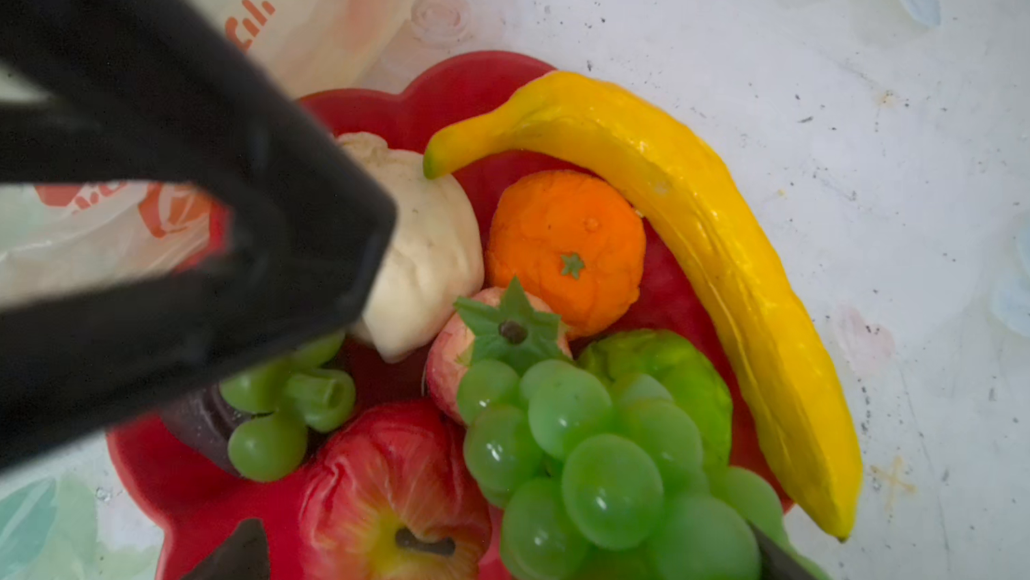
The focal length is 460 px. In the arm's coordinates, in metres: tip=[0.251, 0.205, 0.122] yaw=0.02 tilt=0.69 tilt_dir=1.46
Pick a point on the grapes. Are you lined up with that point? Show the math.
Grapes: pixel (604, 476)
Spot straight below the gripper: (488, 546)
Error right in the image ~ 0.018 m
Error up in the image ~ 0.016 m
Image right, in the arm's axes = (cos(yaw), sin(yaw)) = (cos(0.02), sin(0.02)) = (1.000, 0.020)
Image up, in the arm's axes = (-sin(yaw), cos(yaw)) = (-0.020, 1.000)
Move = error right * image right + error up * image up = 0.018 * (1.000, 0.020) + 0.016 * (-0.020, 1.000) = (0.018, 0.016) m
New position = tip + move = (0.251, 0.205) + (0.018, 0.016) = (0.269, 0.221) m
Distance to move = sqrt(0.018**2 + 0.016**2) = 0.024 m
Lined up (within 0.02 m)? 0.024 >= 0.02, so no
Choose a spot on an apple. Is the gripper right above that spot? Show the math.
Apple: pixel (392, 527)
Spot straight below the gripper: (488, 546)
Error right in the image ~ -0.023 m
Error up in the image ~ -0.007 m (as if seen from straight overhead; perspective puts the point's pixel above the landing spot)
Image right, in the arm's axes = (cos(yaw), sin(yaw)) = (cos(0.02), sin(0.02)) = (1.000, 0.020)
Image up, in the arm's axes = (-sin(yaw), cos(yaw)) = (-0.020, 1.000)
Move = error right * image right + error up * image up = -0.023 * (1.000, 0.020) + (-0.007) * (-0.020, 1.000) = (-0.023, -0.007) m
New position = tip + move = (0.251, 0.205) + (-0.023, -0.007) = (0.228, 0.198) m
Distance to move = sqrt((-0.023)**2 + (-0.007)**2) = 0.024 m
Lined up (within 0.02 m)? 0.024 >= 0.02, so no
